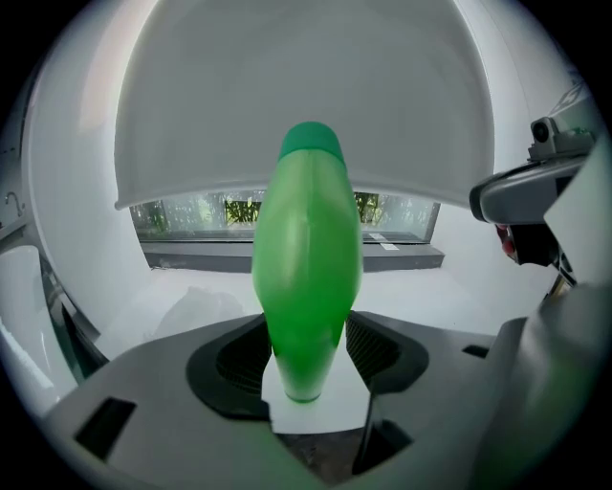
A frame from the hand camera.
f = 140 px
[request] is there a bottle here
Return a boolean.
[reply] true
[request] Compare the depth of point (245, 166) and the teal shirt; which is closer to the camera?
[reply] no teal shirt in view
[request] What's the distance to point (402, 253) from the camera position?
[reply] 338 mm
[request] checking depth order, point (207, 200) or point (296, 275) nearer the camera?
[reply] point (296, 275)
